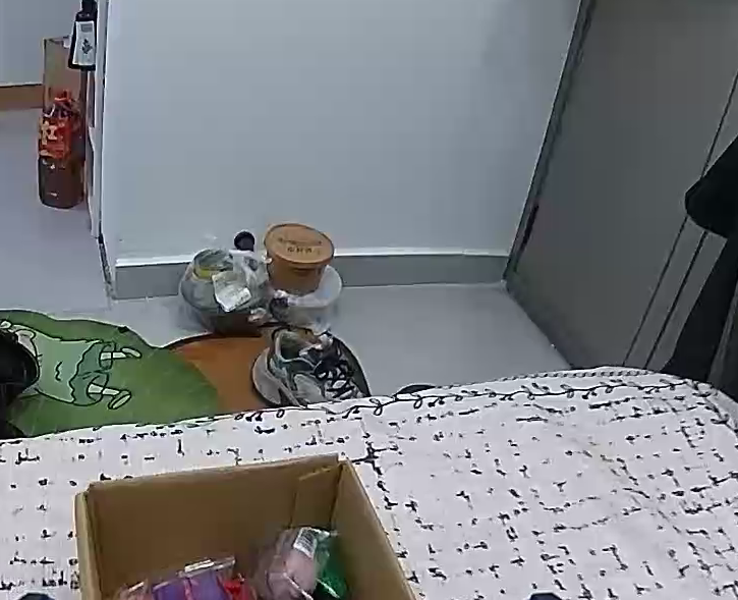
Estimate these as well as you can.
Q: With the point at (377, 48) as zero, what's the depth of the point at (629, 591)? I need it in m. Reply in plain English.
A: About -0.95 meters.
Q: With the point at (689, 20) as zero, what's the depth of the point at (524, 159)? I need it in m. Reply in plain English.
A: About 0.44 meters.
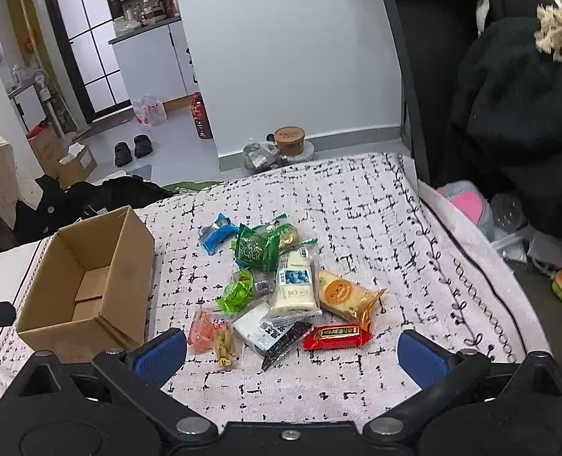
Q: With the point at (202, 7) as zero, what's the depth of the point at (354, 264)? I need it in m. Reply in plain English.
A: About -0.73 meters.
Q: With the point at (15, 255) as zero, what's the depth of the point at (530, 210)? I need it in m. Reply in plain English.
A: About -0.27 meters.
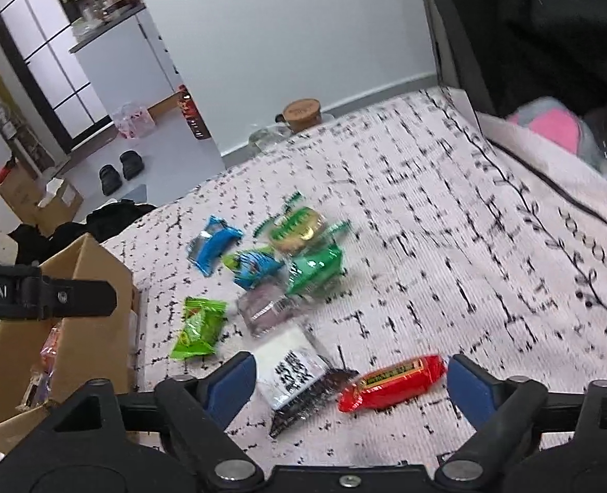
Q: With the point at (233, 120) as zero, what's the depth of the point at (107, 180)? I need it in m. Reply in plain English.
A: About 0.39 meters.
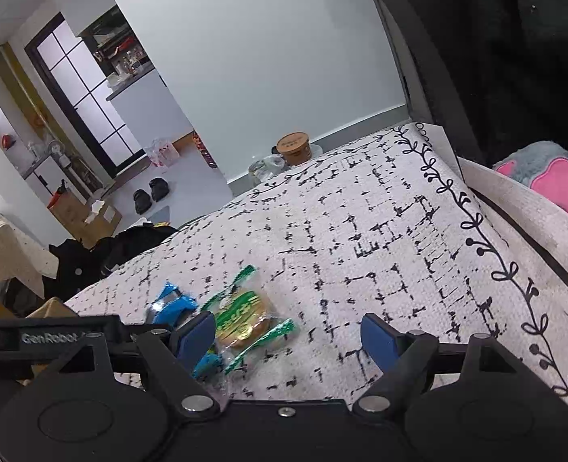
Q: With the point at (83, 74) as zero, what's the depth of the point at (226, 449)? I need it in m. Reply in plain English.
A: About -2.15 meters.
